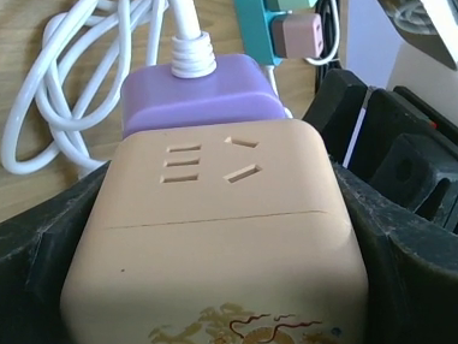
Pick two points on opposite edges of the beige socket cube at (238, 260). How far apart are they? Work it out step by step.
Actual size ≈ 5.2 cm
Opposite edges: (73, 260), (361, 260)
Apparent size = 361 - 73 = 288 px
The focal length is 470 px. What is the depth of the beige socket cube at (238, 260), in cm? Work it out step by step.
Distance = focal length × actual size / apparent size = 470 × 5.2 / 288 = 8.5 cm
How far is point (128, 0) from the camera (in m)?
0.31
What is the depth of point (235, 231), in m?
0.09
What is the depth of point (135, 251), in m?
0.09
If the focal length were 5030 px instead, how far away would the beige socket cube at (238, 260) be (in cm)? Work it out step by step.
Distance = focal length × actual size / apparent size = 5030 × 5.2 / 288 = 90.8 cm
